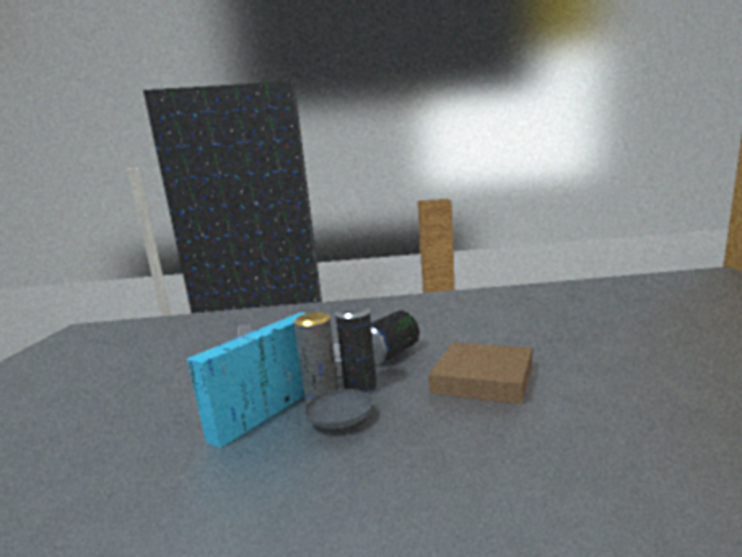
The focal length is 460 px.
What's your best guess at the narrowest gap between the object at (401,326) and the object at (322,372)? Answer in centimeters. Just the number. 10
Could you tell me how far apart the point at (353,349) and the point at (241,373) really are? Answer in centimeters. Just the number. 16
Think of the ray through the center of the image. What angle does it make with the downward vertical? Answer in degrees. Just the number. 77
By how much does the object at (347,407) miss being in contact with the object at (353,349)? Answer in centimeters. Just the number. 2
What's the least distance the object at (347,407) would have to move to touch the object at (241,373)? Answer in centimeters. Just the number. 5
